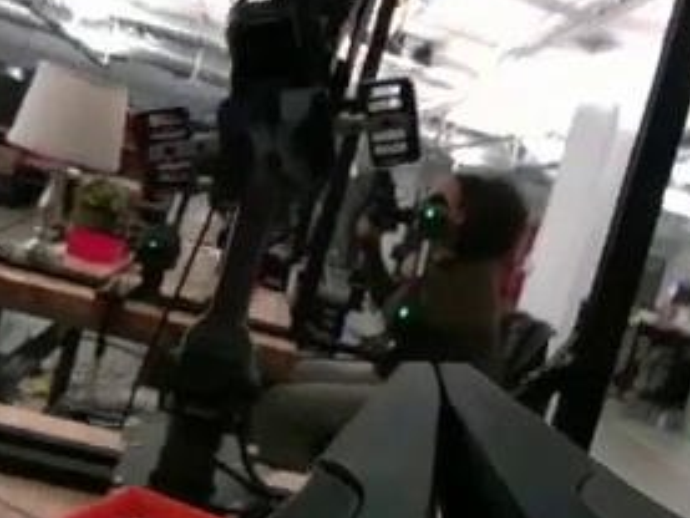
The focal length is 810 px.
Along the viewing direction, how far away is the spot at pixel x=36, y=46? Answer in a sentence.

The depth is 5.47 m.

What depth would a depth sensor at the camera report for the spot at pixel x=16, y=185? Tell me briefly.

Looks like 5.48 m.

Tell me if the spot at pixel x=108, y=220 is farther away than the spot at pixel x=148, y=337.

Yes.

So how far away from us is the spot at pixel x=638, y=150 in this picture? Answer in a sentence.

It's roughly 0.81 m from the lens.

